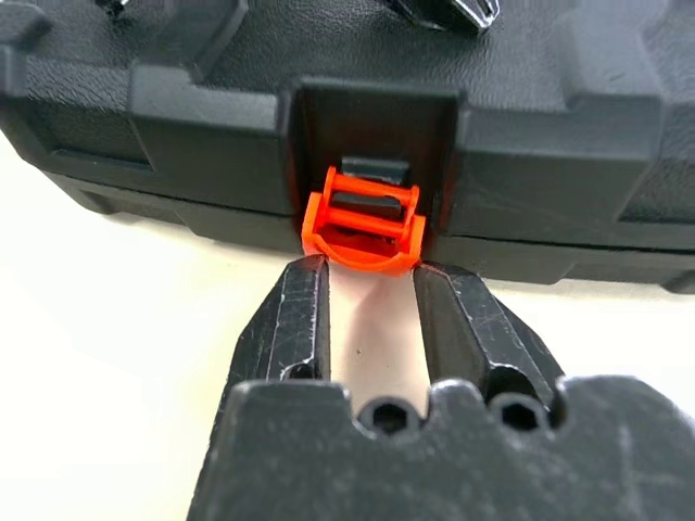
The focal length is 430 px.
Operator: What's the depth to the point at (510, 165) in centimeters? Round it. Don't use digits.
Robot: eight centimetres
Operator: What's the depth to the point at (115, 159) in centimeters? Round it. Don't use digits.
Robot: eleven centimetres
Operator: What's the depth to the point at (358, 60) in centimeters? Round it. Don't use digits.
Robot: nine centimetres
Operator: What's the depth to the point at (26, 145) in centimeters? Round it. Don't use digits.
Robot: eleven centimetres
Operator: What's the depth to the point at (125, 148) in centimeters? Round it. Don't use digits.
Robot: eleven centimetres
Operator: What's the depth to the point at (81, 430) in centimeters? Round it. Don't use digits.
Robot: twelve centimetres
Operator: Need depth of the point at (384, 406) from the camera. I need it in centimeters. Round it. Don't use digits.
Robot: five centimetres
